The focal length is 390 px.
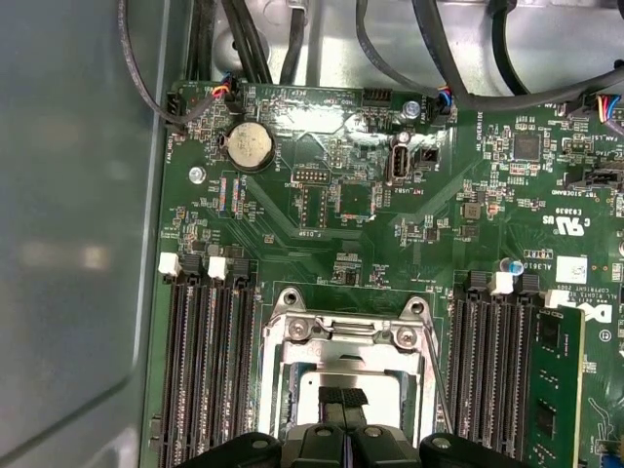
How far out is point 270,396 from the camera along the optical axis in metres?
0.17

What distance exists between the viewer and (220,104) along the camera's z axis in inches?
6.95

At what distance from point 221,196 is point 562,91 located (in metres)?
0.15

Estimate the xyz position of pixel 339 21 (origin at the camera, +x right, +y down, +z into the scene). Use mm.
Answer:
(14, -108, 190)

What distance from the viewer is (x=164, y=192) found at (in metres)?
0.18

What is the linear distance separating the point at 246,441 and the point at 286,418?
0.07 metres

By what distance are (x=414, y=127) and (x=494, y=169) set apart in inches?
1.58

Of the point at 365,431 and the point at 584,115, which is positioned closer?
the point at 365,431

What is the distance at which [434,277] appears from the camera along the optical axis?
170 mm

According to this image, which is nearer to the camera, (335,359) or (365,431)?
(365,431)

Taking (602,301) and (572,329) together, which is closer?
(572,329)

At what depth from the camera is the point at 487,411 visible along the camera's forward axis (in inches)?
6.47

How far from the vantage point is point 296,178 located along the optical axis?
17.4 centimetres

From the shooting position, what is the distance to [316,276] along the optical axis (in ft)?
0.56

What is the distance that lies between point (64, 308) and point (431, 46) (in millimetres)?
145

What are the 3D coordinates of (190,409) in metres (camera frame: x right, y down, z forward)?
(-0.054, 0.075, 0.170)

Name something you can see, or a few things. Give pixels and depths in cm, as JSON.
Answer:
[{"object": "green card", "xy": [555, 391], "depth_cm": 14.5}]

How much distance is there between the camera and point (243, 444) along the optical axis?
98 mm
